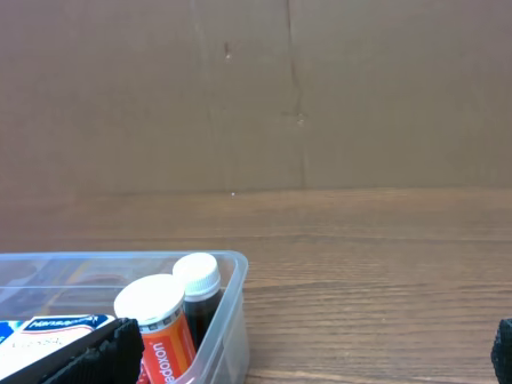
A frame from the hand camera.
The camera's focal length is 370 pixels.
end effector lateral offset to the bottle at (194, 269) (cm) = 8.1 to the left
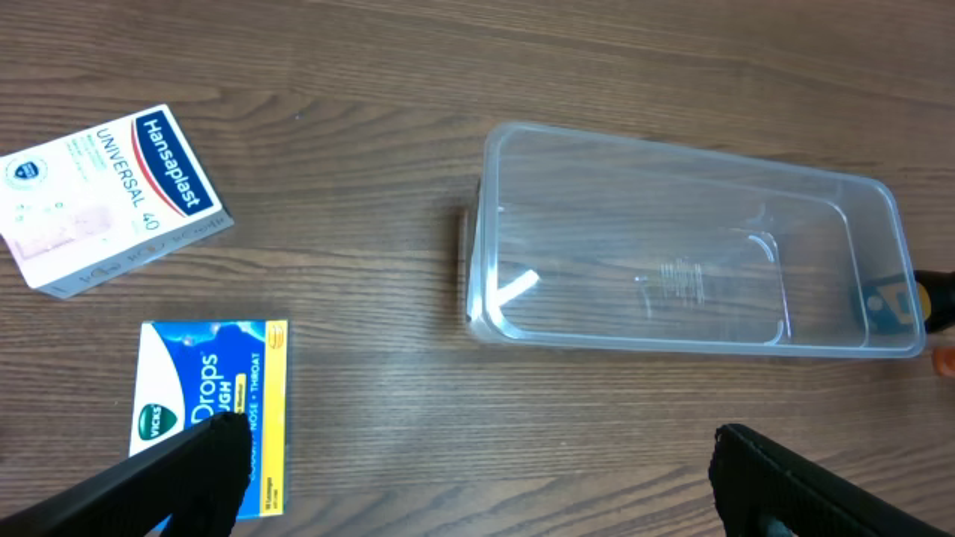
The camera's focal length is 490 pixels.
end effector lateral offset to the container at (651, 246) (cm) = 14.6 to the right
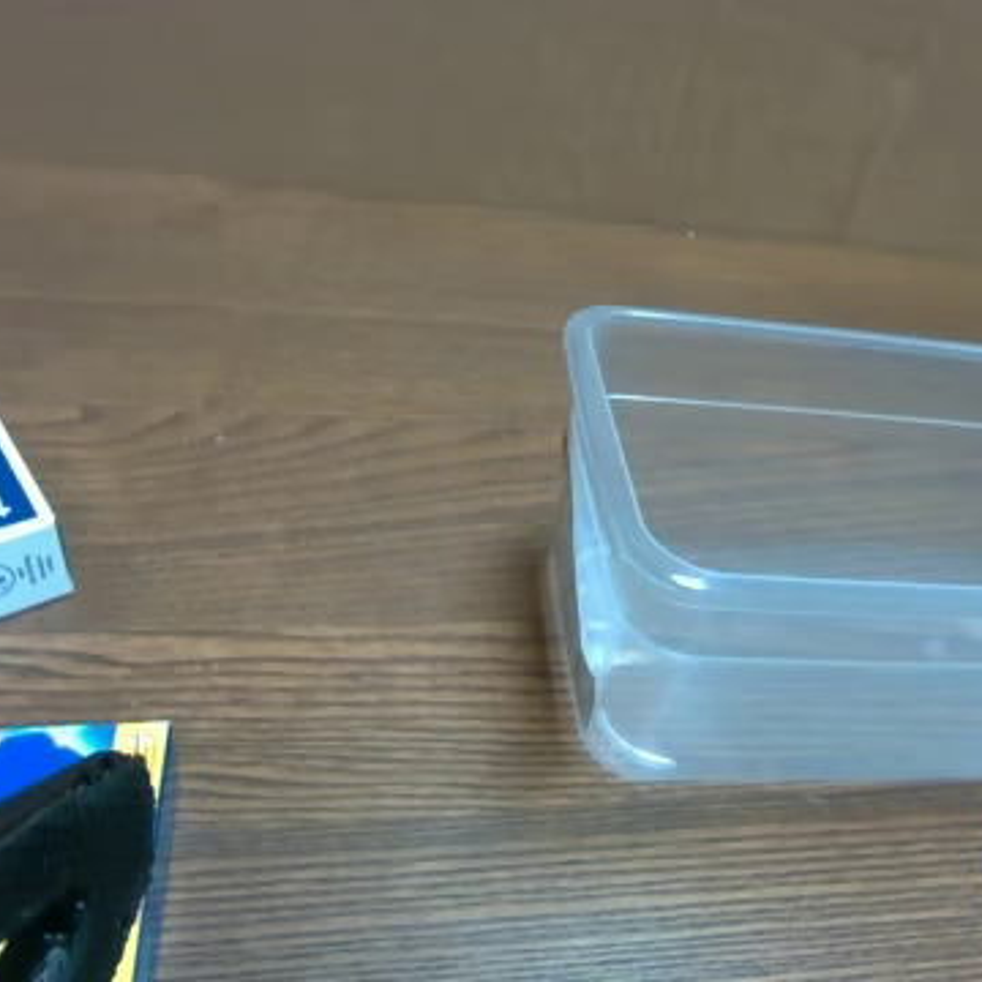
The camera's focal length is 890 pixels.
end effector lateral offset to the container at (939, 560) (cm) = 16.3 to the right
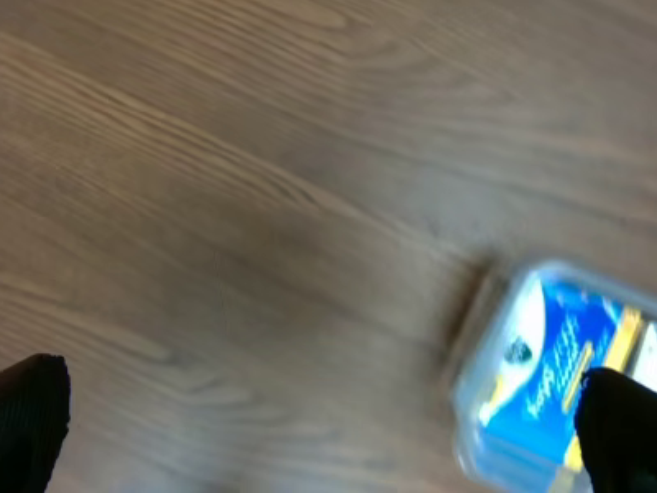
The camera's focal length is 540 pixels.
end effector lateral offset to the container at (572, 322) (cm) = 17.0 to the right
